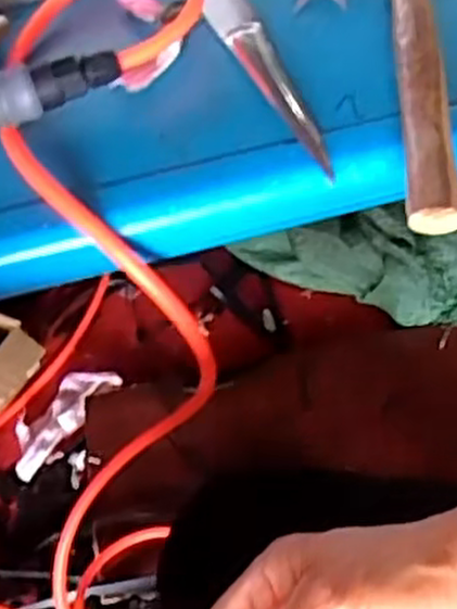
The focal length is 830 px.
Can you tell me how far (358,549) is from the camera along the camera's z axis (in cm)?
29.7

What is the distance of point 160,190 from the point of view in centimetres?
42.3

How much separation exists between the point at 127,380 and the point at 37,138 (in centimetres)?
52.4

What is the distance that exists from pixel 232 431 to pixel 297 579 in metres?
0.56

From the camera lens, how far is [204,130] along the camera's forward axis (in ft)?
1.46

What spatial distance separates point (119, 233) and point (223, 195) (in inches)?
2.15

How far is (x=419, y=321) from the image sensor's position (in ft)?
3.03

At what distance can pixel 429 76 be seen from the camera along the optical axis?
0.43 m

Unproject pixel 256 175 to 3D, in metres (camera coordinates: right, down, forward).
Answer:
(0.015, -0.066, 0.423)

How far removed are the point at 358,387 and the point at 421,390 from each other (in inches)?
2.61

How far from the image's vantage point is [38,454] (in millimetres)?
892

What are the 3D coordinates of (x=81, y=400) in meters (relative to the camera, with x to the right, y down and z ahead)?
(-0.158, 0.103, 0.928)

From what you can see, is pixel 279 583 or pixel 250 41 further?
pixel 250 41

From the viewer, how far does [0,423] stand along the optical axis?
0.94m

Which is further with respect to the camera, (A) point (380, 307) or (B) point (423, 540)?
(A) point (380, 307)

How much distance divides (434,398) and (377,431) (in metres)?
0.07

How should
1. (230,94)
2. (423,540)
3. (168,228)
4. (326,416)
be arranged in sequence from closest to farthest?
(423,540), (168,228), (230,94), (326,416)

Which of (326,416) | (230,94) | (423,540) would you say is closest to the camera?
(423,540)

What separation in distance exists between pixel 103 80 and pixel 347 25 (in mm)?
153

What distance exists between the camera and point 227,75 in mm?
473

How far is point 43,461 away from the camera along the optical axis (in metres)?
0.89

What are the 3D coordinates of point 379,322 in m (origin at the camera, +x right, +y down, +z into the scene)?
(0.170, 0.020, 0.928)

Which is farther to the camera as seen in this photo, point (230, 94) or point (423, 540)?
point (230, 94)
